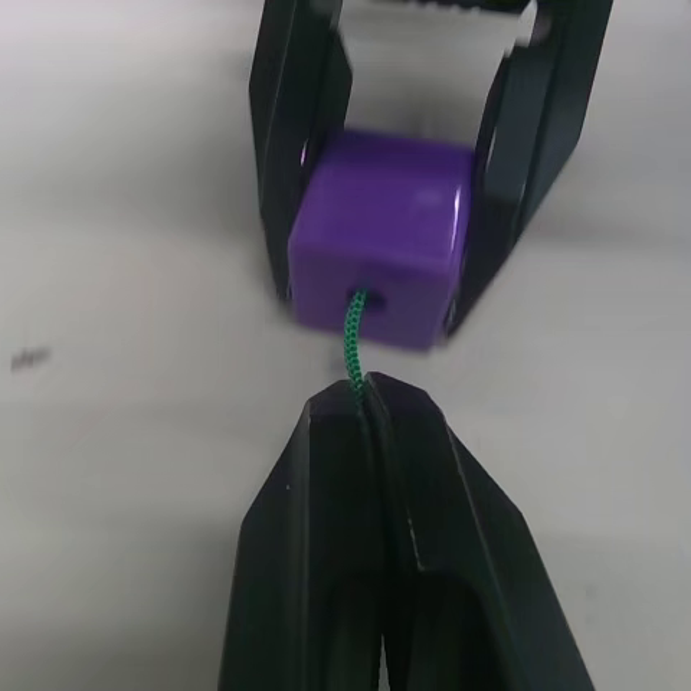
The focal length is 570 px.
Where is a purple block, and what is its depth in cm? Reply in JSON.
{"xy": [383, 239], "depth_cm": 9.7}
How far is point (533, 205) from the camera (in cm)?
9.9
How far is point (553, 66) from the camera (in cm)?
9.7
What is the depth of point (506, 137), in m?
0.099
